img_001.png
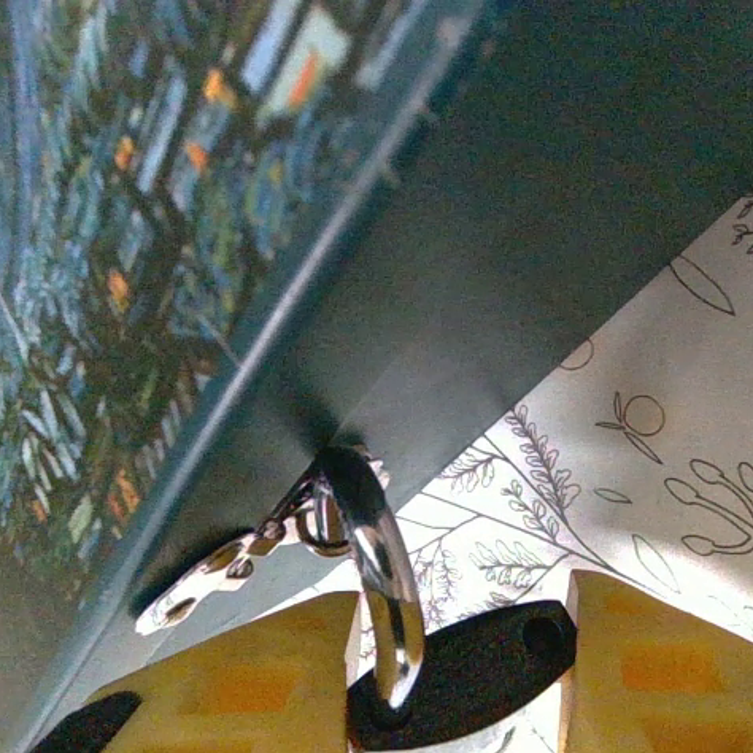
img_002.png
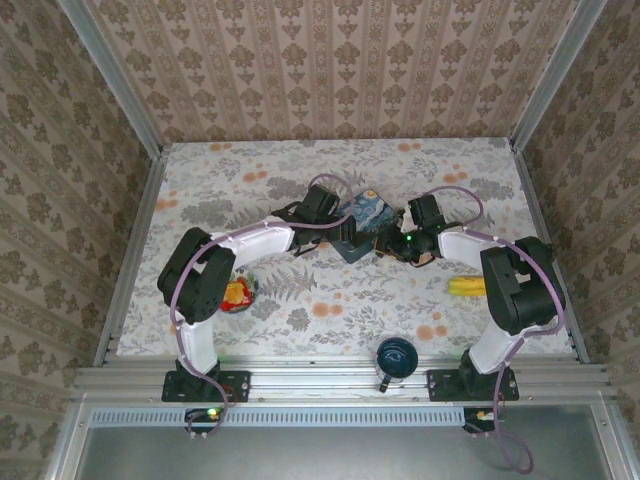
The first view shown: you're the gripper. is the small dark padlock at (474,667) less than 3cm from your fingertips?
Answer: yes
